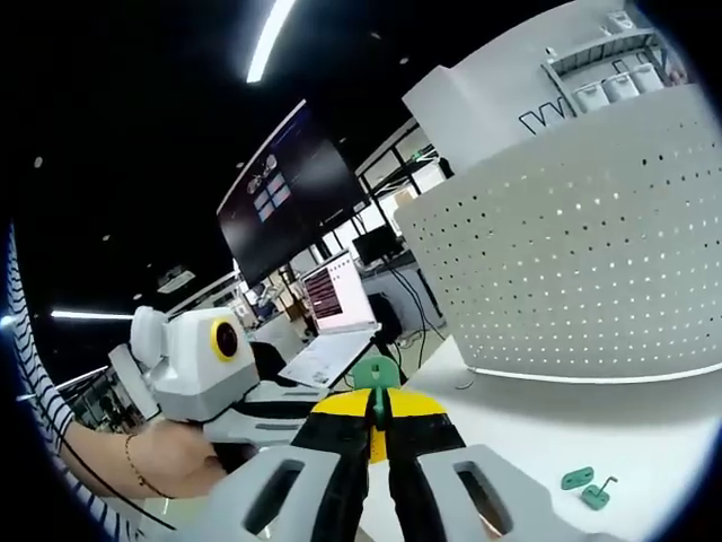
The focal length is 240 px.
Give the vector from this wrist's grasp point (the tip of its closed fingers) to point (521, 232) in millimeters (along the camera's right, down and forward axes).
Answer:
(173, -113, 130)

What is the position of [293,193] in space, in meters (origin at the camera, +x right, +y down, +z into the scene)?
(-0.220, -0.227, 0.591)

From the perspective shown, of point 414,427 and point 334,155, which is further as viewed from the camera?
point 334,155

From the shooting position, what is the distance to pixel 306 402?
148mm

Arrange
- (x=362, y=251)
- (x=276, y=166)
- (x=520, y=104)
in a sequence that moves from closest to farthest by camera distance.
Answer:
(x=276, y=166) → (x=520, y=104) → (x=362, y=251)

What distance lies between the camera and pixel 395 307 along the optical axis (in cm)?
277.6

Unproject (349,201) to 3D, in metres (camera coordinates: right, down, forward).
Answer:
(-0.061, -0.177, 0.534)

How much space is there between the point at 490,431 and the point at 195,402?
1.293 ft

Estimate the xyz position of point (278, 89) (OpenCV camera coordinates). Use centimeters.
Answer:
(-93.0, -179.1, 160.7)

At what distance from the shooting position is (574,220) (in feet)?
0.638

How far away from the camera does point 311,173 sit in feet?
1.789

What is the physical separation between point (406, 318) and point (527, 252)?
100.18 inches

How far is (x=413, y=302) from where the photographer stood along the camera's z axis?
2607 millimetres

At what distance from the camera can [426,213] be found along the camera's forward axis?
0.364 metres

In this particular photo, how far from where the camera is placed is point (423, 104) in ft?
7.406

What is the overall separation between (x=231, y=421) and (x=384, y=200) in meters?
4.801

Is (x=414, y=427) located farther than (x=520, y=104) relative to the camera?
No

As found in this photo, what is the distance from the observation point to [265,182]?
62.1 centimetres

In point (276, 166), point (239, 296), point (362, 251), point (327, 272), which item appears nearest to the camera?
point (276, 166)

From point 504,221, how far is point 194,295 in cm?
634.7

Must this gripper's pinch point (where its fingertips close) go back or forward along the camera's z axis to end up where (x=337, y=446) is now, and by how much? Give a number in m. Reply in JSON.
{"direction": "back", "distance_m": 0.070}

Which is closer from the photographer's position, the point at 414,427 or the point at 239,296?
the point at 414,427

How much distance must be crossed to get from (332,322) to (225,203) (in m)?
0.609

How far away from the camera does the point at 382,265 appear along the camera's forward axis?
2953mm

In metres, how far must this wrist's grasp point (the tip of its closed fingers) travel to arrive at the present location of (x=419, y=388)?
0.440

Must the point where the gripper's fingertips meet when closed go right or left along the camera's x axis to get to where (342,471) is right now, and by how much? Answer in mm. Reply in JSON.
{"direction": "left", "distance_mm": 20}

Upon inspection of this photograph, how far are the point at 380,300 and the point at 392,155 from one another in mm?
2745
